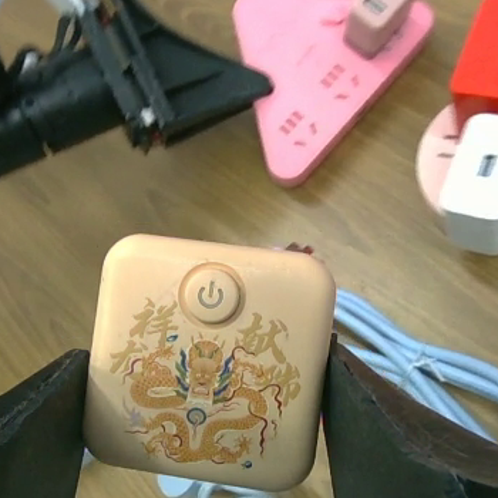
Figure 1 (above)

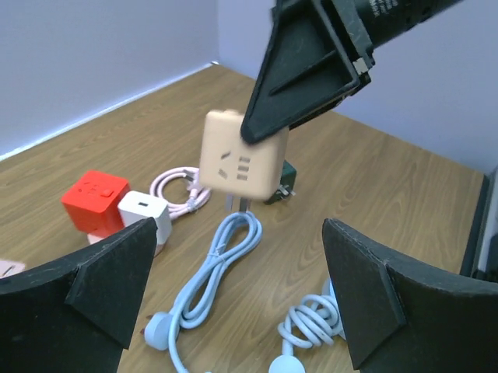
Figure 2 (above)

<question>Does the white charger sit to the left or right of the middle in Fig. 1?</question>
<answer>Right.</answer>
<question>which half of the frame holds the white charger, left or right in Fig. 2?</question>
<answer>Left.</answer>
